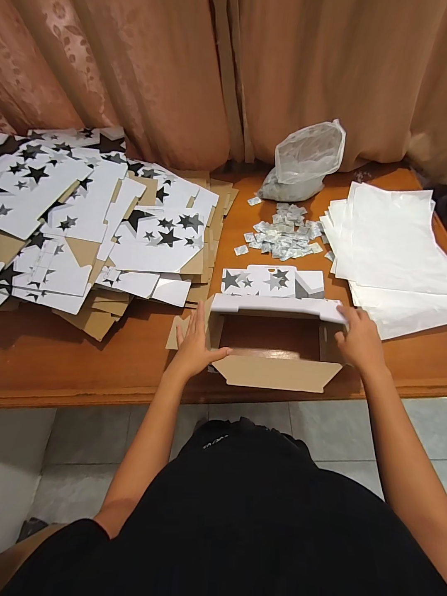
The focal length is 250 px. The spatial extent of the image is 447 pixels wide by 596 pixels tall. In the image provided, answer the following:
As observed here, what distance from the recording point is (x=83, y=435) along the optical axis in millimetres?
1286

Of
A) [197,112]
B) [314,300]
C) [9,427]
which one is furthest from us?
[9,427]

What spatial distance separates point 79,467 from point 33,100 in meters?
1.525

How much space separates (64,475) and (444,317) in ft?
5.462

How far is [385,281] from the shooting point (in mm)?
632

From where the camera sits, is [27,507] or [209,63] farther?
[27,507]

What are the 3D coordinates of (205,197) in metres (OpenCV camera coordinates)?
(-0.059, -0.322, 0.788)

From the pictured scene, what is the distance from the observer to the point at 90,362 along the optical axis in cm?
63.5

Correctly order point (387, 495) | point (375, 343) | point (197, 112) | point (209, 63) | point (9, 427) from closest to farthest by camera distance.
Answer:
point (387, 495) < point (375, 343) < point (209, 63) < point (197, 112) < point (9, 427)

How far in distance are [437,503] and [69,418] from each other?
149.9cm

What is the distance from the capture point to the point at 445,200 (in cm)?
169.4

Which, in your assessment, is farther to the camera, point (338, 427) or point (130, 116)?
point (338, 427)

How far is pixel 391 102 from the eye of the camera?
1.978 ft

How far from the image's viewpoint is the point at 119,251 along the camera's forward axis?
24.77 inches

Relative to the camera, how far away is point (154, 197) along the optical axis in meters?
0.728

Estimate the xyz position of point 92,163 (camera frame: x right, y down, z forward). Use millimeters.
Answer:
(-374, -384, 702)

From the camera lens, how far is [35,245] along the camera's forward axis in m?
0.586

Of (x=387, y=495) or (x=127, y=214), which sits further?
(x=127, y=214)

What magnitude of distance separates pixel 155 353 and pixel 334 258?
55.3 cm

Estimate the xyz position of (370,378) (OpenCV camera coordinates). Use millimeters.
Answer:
(241, 132, 404)

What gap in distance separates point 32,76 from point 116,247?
1.743 feet

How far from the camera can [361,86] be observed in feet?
1.976

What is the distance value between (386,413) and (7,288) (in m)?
0.781
